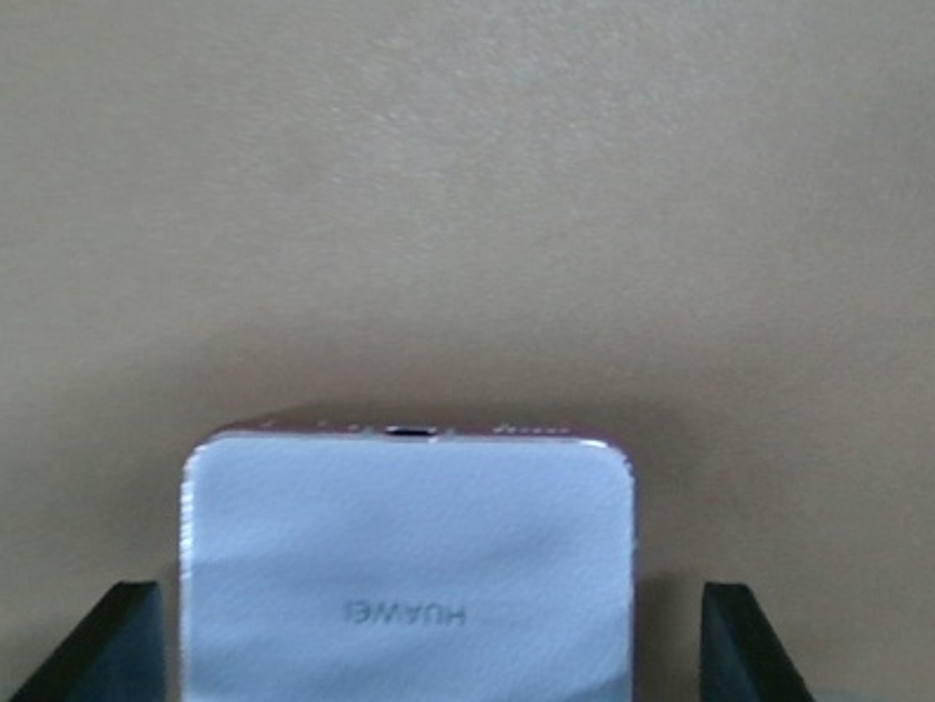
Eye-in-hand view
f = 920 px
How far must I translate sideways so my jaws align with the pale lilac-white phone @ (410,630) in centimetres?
Left: 0.2 cm.
